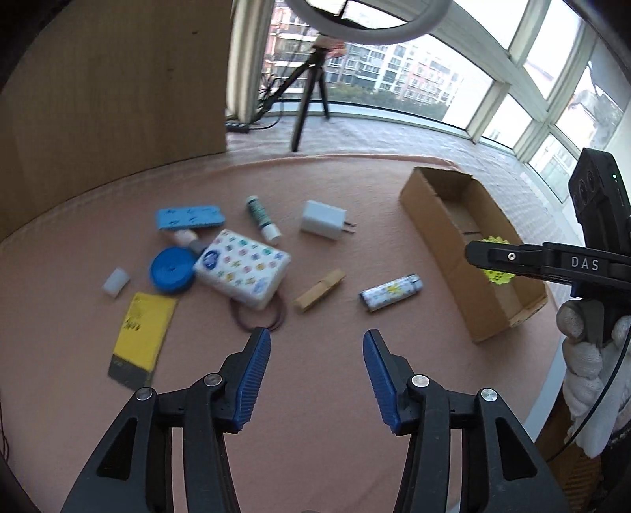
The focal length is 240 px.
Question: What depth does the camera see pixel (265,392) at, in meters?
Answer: 0.192

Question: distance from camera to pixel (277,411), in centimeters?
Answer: 18.5

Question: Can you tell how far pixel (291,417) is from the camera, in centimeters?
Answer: 18.4

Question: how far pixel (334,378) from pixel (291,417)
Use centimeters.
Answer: 5.5

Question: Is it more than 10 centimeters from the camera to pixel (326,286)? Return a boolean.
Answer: True

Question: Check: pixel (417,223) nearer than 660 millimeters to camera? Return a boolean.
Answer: True

